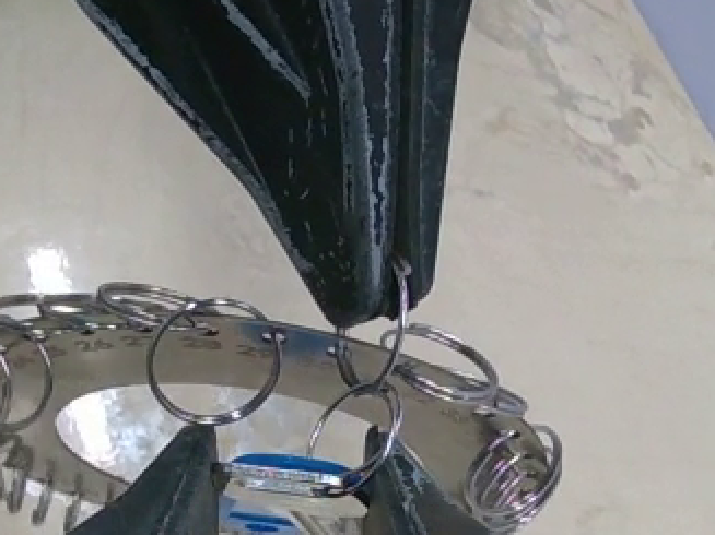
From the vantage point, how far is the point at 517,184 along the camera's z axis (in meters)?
0.617

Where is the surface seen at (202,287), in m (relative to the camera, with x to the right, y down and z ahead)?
(-0.090, 0.012, 0.492)

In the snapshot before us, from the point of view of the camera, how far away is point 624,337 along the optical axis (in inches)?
23.02

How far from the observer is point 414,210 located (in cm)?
13.3

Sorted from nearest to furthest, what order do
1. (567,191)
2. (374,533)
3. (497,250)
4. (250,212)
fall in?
1. (374,533)
2. (250,212)
3. (497,250)
4. (567,191)

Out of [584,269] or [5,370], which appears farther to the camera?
[584,269]

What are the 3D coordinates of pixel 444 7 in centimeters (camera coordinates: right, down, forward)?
(1.2, -3.6, 12.5)

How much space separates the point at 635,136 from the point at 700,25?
11.4 cm

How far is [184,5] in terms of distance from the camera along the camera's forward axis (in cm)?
14.2

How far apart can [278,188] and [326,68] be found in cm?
2.6

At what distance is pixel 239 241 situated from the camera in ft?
1.693

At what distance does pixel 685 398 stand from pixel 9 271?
432 mm

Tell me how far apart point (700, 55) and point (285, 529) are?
2.234 ft

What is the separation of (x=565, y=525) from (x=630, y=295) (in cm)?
17.9

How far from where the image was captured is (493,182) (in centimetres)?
61.0

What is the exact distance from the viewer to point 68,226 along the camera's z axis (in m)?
0.482

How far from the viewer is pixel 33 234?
1.546ft

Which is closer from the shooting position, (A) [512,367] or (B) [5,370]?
(B) [5,370]

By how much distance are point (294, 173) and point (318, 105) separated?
1.4cm

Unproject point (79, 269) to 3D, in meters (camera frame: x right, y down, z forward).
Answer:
(-0.155, 0.001, 0.471)

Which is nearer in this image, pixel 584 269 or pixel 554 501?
pixel 554 501

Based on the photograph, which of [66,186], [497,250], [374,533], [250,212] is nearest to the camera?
[374,533]

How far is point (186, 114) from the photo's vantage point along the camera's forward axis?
14.3 cm
